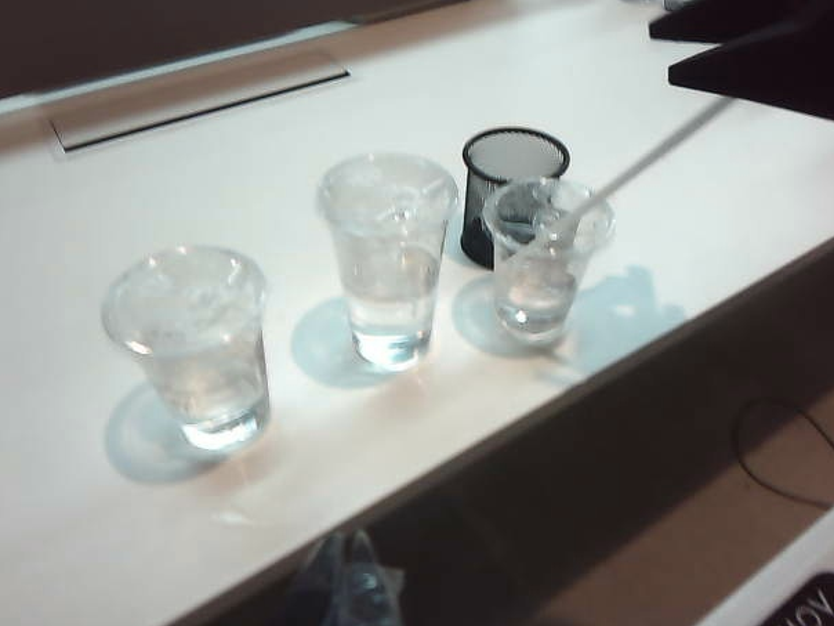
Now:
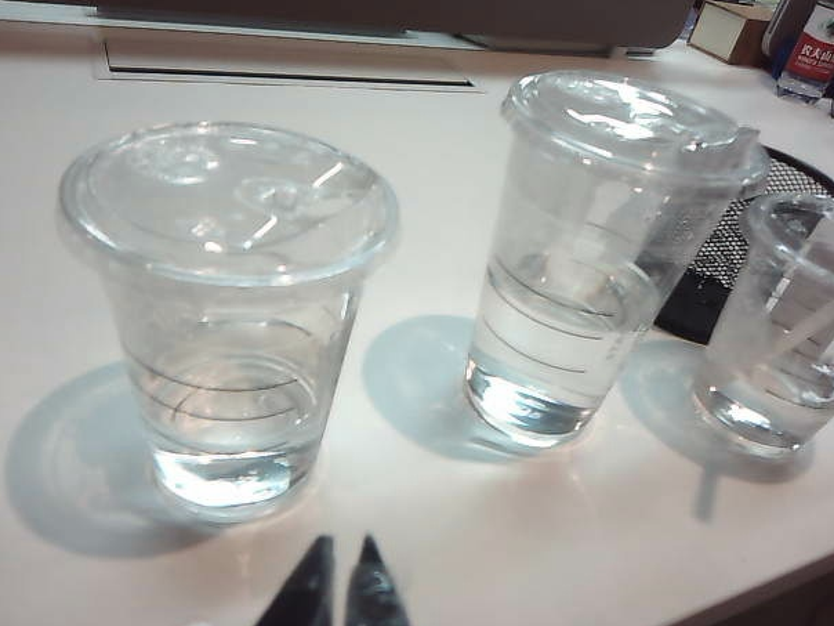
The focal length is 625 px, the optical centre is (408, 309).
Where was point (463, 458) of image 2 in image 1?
[355, 386]
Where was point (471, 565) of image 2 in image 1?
[362, 442]
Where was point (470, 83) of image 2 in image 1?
[346, 72]
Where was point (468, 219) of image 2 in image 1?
hidden
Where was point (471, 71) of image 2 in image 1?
[347, 57]
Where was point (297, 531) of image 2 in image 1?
[267, 449]
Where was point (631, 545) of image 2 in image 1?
[451, 411]
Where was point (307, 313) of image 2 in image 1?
[233, 349]
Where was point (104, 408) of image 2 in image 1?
[146, 408]
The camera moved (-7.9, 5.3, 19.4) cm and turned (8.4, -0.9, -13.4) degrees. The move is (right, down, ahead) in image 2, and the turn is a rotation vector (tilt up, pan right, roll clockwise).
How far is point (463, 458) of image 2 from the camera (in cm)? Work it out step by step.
Same point in image 1: (355, 386)
Lens distortion: small
Without the rotation = (355, 386) rotated by (-8.4, 0.9, 13.4) degrees = (336, 467)
Parallax in x = 336 - 463 = -127 px
Pixels from centre = 336 - 408 = -72 px
Depth = (focal length * move right - pixels from centre * move ahead) / parallax = (625 * (-7.9) - (-72) * 19.4) / (-127) = (-4937.5 - (-1396.8)) / (-127) = -3540.7 / (-127) = 27.9 cm
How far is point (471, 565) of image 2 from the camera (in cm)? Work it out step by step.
Same point in image 1: (362, 442)
Lens distortion: small
Without the rotation = (362, 442) rotated by (-8.4, 0.9, 13.4) degrees = (328, 526)
Parallax in x = 328 - 471 = -143 px
Pixels from centre = 328 - 408 = -80 px
Depth = (focal length * move right - pixels from centre * move ahead) / parallax = (625 * (-7.9) - (-80) * 19.4) / (-143) = (-4937.5 - (-1552)) / (-143) = -3385.5 / (-143) = 23.7 cm
